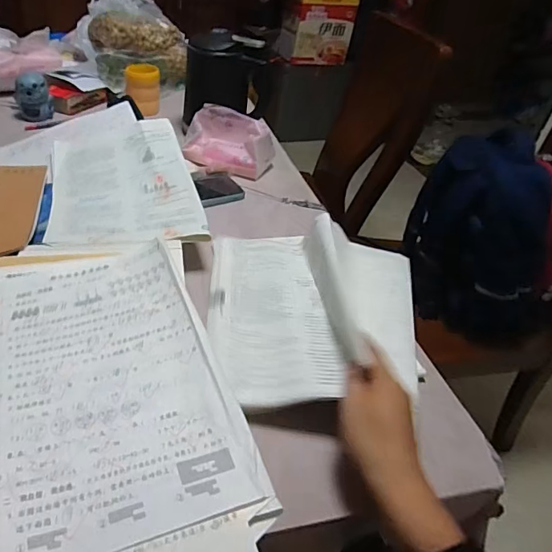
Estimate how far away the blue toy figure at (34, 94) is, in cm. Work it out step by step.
Edge pixels: (34, 71), (34, 123)
Physical span ≈ 10.7 cm
Span in pixels = 123 - 71 = 52 px
Focal length ≈ 450 px
Depth = focal length * physical span / span in pixels = 450 * 10.7 / 52 = 92.6 cm
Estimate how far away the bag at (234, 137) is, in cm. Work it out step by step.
Edge pixels: (187, 127), (274, 158)
Physical span ≈ 16.8 cm
Span in pixels = sqrt((274 - 187)^2 + (158 - 127)^2) = 92 px
Depth = focal length * physical span / span in pixels = 450 * 16.8 / 92 = 82.2 cm
